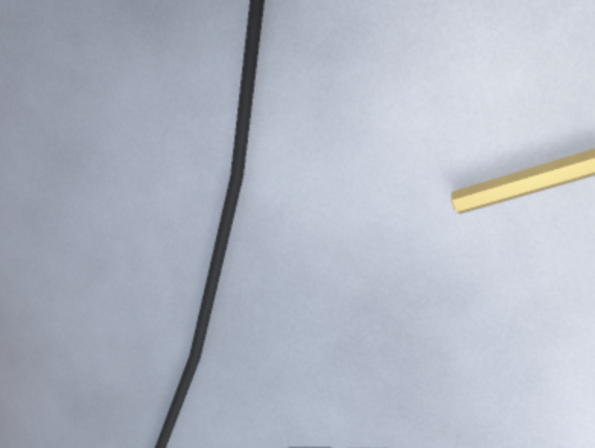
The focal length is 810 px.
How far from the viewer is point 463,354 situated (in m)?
0.20

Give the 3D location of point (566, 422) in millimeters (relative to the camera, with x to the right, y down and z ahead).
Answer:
(65, 48, 195)

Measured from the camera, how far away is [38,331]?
0.817 ft

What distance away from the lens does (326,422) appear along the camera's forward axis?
221 millimetres

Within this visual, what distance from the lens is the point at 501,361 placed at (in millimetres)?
196

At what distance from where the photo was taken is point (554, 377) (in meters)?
0.19

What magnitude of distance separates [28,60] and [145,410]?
107 millimetres

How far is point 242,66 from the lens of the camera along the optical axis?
0.630ft

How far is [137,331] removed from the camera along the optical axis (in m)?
0.23

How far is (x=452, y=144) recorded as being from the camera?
0.18 metres

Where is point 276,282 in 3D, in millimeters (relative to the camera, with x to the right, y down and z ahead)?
(-6, 15, 212)

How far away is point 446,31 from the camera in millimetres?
176

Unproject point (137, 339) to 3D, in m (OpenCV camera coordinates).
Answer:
(-0.047, 0.034, 0.235)
